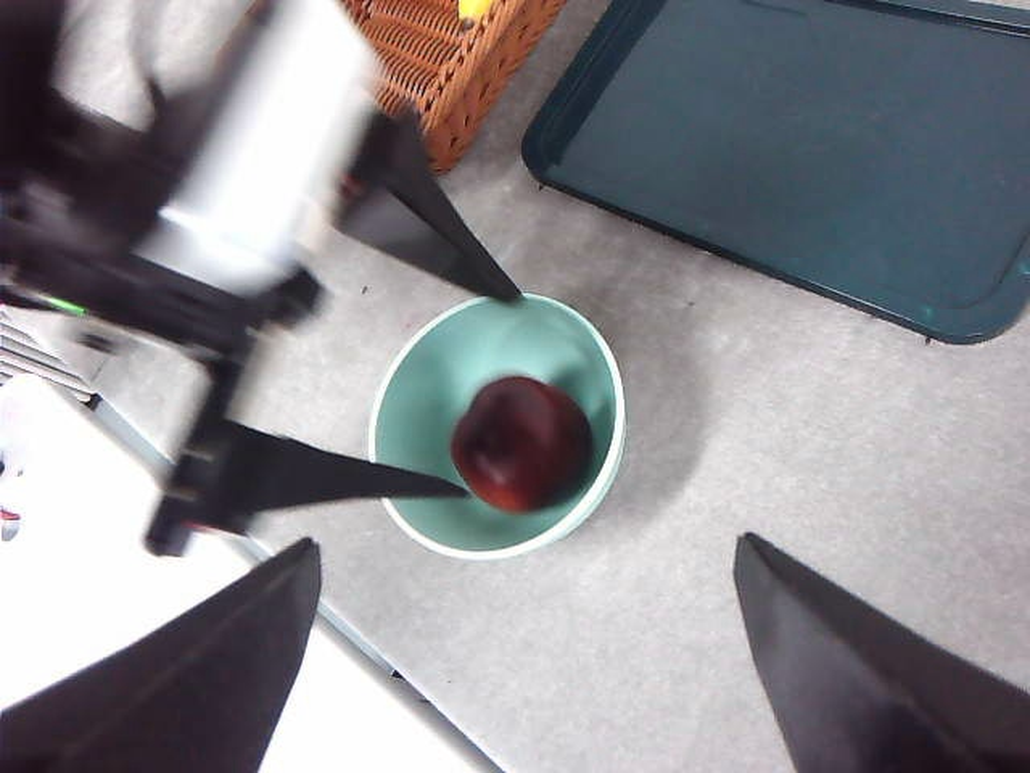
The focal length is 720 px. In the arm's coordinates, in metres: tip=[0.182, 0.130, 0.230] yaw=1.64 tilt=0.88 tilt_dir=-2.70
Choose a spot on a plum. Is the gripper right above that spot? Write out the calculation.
Plum: pixel (522, 443)
Spot straight below the gripper: (730, 657)
Gap right in the picture ≈ -0.065 m
Gap up in the picture ≈ 0.079 m
Picture right, in the arm's axes = (cos(yaw), sin(yaw)) = (cos(1.64), sin(1.64)) = (-0.069, 0.998)
Picture up, in the arm's axes = (-sin(yaw), cos(yaw)) = (-0.998, -0.069)
Move = gap right * picture right + gap up * picture up = -0.065 * (-0.069, 0.998) + 0.079 * (-0.998, -0.069) = (-0.074, -0.070) m
Target = tip + move = (0.182, 0.130) + (-0.074, -0.070) = (0.108, 0.060) m
Length of the move = sqrt((-0.074)^2 + (-0.070)^2) = 0.102 m
Lined up (within 0.02 m)? 0.102 >= 0.02, so no
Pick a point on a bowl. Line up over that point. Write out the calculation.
Bowl: pixel (424, 367)
Spot straight below the gripper: (730, 657)
Gap right in the picture ≈ -0.122 m
Gap up in the picture ≈ 0.130 m
Picture right, in the arm's axes = (cos(yaw), sin(yaw)) = (cos(1.64), sin(1.64)) = (-0.069, 0.998)
Picture up, in the arm's axes = (-sin(yaw), cos(yaw)) = (-0.998, -0.069)
Move = gap right * picture right + gap up * picture up = -0.122 * (-0.069, 0.998) + 0.130 * (-0.998, -0.069) = (-0.121, -0.131) m
Target = tip + move = (0.182, 0.130) + (-0.121, -0.131) = (0.061, -0.001) m
Length of the move = sqrt((-0.121)^2 + (-0.131)^2) = 0.178 m
Lined up before the move (within 0.02 m)? 0.178 >= 0.02, so no
